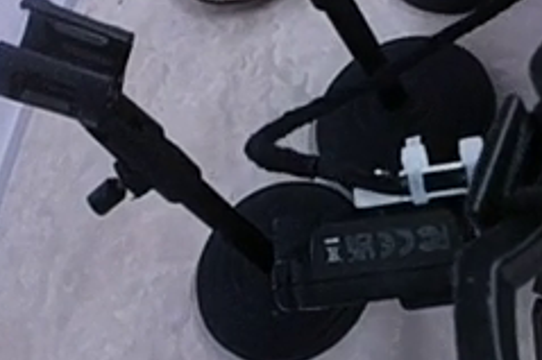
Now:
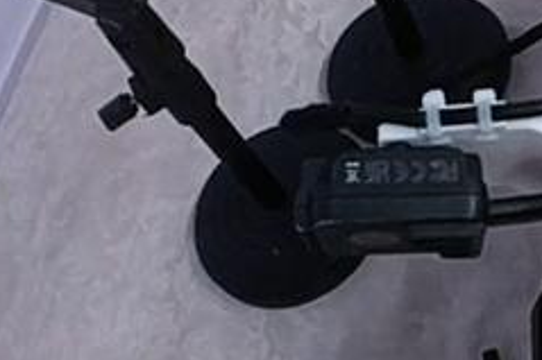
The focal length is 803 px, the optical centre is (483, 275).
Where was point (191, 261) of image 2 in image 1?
[196, 323]
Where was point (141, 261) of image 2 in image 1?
[149, 324]
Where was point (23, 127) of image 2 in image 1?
[28, 194]
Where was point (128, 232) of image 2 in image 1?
[134, 295]
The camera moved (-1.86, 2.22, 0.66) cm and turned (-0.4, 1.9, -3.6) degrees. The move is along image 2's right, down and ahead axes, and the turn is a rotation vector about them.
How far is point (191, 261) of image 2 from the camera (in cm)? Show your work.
Match in image 1: (196, 323)
Lens distortion: too large to triangulate
Estimated depth ≈ 45.1 cm
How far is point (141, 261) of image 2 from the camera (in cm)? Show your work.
Match in image 1: (149, 324)
Lens distortion: too large to triangulate
Estimated depth ≈ 45.7 cm
